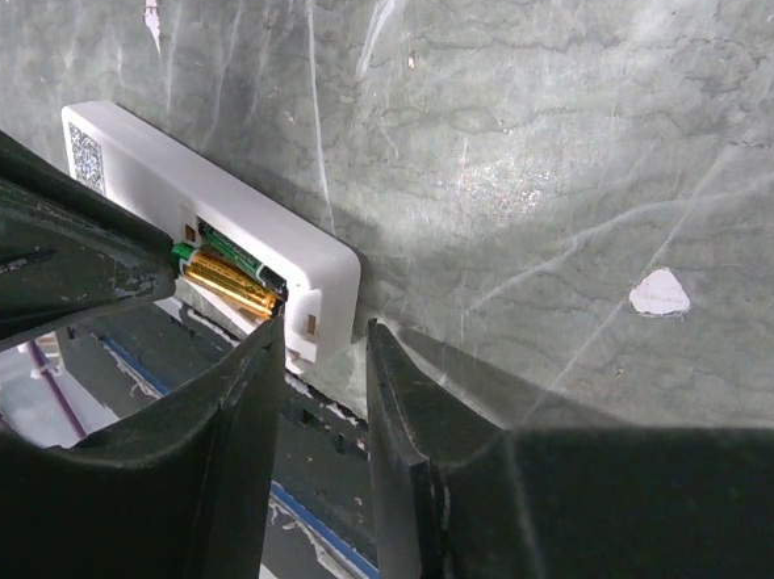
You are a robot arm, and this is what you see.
the QR code label along-axis offset from the gripper tips (millimeters) = 89
side shift to align with the QR code label (millimeters; use signs: + is left) = +92
